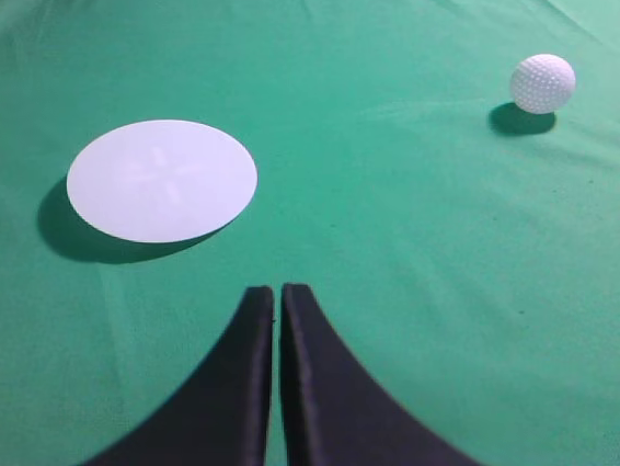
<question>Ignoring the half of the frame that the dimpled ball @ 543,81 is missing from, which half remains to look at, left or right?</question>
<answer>right</answer>
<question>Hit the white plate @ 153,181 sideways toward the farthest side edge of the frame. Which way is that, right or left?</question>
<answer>right</answer>
